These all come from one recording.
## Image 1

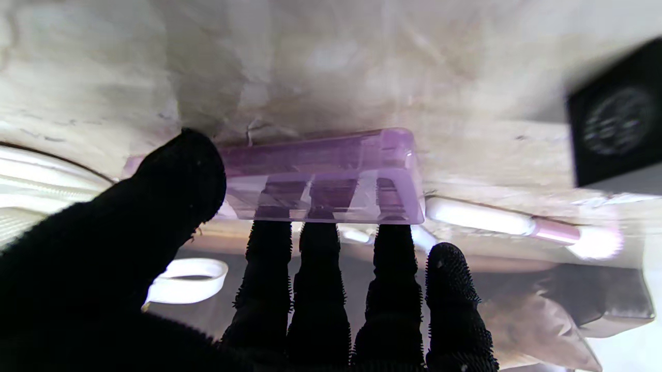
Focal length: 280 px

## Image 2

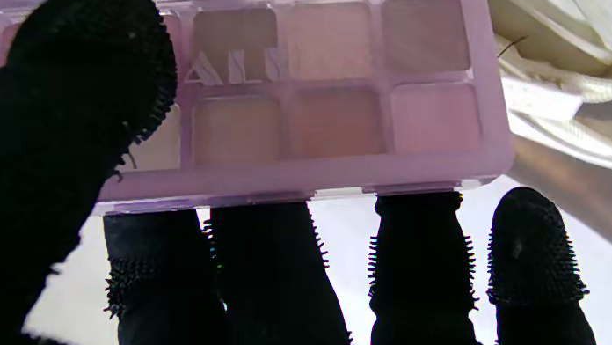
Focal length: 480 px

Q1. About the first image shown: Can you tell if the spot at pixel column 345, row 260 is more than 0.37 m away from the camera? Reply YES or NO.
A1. YES

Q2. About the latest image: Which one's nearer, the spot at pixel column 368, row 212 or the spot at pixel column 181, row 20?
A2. The spot at pixel column 181, row 20 is closer.

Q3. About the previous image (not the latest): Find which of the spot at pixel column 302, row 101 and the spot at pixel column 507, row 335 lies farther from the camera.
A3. The more distant is the spot at pixel column 507, row 335.

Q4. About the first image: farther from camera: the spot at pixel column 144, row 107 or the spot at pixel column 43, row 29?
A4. The spot at pixel column 144, row 107 is more distant.

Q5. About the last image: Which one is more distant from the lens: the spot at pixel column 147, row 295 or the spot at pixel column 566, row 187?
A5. the spot at pixel column 566, row 187

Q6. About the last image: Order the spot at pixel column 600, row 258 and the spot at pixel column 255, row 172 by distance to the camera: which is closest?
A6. It looks like the spot at pixel column 255, row 172 is nearer.

